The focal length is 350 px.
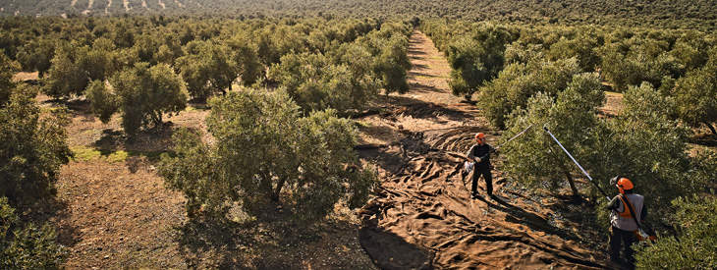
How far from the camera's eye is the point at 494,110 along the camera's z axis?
22.9 m

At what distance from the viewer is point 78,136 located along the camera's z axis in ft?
84.0

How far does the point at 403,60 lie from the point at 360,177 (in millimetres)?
28192

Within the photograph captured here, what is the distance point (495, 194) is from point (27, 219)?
20.3 metres

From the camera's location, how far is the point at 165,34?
58.9 metres

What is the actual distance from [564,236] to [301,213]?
9703 mm

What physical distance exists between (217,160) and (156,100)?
1576 centimetres

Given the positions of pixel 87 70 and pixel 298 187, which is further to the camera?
pixel 87 70

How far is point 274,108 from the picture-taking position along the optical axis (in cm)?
1416

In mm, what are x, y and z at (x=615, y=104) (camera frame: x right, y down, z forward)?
(23295, -2762, 31797)

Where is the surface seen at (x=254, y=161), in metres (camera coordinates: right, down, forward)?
(-3.77, 0.96, 12.75)

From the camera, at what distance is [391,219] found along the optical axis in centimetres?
1433

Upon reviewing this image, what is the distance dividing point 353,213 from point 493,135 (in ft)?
44.1

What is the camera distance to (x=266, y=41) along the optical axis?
46812mm

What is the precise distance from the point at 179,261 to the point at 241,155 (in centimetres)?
414

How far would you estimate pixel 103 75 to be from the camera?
1357 inches

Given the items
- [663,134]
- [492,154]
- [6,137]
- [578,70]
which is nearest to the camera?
[663,134]

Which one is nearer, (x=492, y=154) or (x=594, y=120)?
(x=594, y=120)

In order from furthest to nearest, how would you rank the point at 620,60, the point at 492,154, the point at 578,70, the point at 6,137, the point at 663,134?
the point at 620,60
the point at 578,70
the point at 492,154
the point at 6,137
the point at 663,134

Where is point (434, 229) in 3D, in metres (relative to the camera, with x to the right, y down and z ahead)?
(2.95, 3.66, 13.59)

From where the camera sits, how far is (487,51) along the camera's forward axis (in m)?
33.0

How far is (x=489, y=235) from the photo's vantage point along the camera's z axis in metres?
13.0

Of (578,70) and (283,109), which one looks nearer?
(283,109)
